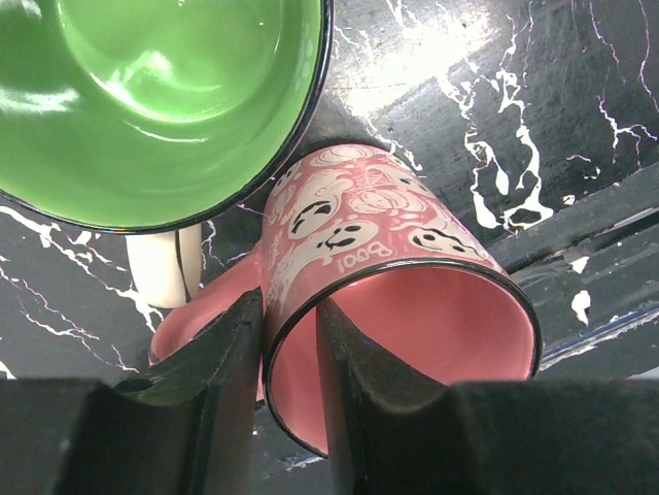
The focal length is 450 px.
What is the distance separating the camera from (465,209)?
0.819 feet

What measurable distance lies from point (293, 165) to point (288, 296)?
99 millimetres

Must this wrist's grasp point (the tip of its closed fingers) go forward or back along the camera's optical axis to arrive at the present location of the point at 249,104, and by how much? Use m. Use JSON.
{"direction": "forward", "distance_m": 0.044}

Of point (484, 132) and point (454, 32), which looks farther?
point (484, 132)

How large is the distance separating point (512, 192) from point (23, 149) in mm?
226

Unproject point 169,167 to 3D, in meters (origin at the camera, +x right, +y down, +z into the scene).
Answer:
(-0.050, -0.025, 0.134)

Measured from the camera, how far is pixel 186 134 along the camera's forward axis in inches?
7.59

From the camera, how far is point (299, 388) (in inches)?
5.99

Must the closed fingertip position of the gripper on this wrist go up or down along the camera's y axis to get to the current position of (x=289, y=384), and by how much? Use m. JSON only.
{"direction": "down", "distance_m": 0.026}

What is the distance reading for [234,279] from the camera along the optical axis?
191mm

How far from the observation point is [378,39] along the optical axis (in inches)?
7.93

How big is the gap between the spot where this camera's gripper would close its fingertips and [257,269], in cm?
5.3

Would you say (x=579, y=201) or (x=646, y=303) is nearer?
(x=579, y=201)

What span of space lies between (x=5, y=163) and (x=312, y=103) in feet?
0.257

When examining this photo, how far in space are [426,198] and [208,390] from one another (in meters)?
0.118

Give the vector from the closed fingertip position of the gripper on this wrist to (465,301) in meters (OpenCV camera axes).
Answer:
(0.064, 0.001, 0.020)

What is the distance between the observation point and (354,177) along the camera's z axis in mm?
173

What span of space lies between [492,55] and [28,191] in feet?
0.654

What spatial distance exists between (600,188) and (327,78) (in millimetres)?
163

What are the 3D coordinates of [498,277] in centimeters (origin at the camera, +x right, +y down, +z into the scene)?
(4.6, 0.8, 12.5)

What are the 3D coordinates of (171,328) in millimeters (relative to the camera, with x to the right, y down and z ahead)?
(-61, 31, 166)

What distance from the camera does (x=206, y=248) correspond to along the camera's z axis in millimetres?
238

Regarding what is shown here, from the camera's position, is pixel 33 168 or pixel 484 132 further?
pixel 484 132

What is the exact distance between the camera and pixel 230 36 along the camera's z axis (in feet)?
0.604

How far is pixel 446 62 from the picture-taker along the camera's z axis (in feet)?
0.691

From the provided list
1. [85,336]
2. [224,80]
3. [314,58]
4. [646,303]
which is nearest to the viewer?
[314,58]

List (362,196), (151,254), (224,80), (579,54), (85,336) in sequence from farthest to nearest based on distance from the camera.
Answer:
(85,336), (579,54), (224,80), (362,196), (151,254)
